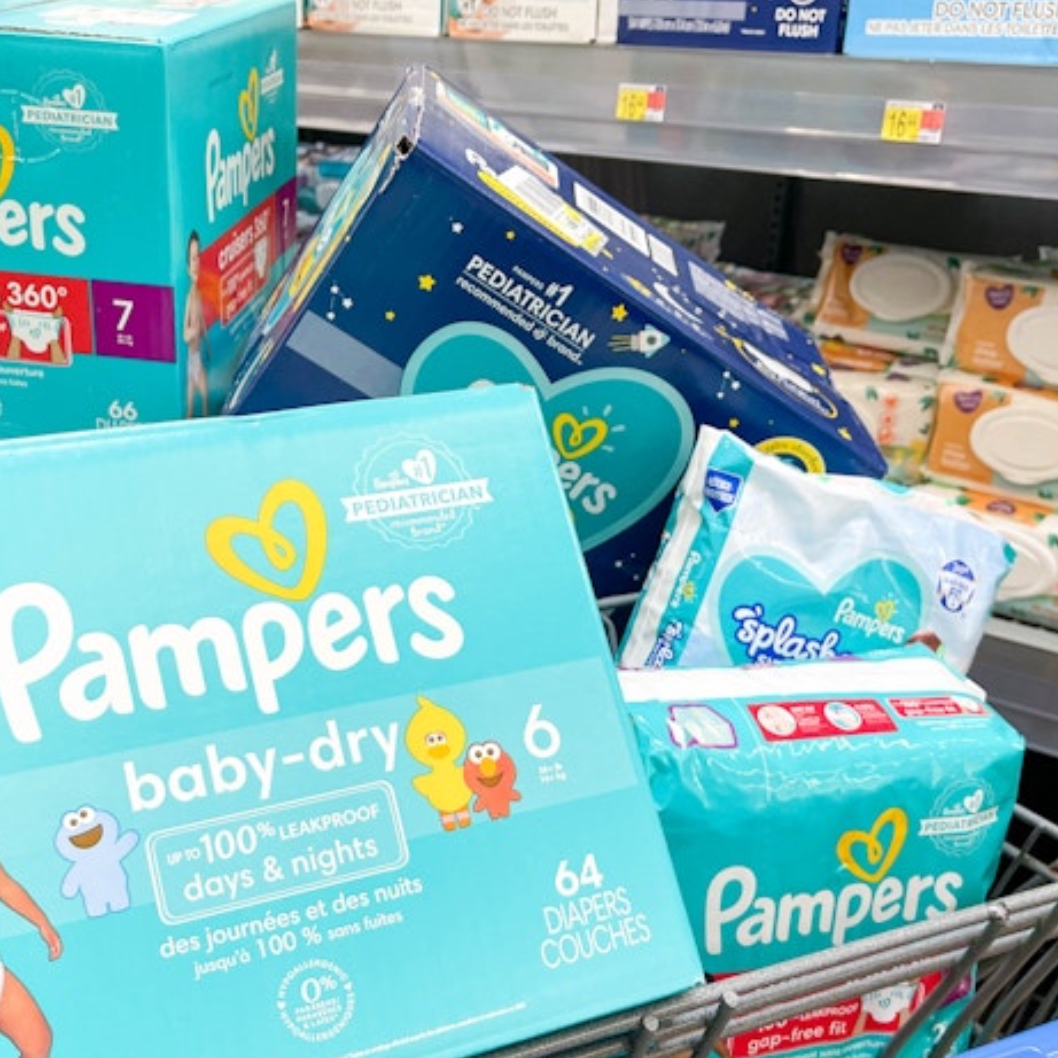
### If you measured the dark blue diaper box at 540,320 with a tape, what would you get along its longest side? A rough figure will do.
14 inches

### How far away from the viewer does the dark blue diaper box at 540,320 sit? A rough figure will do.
44 inches

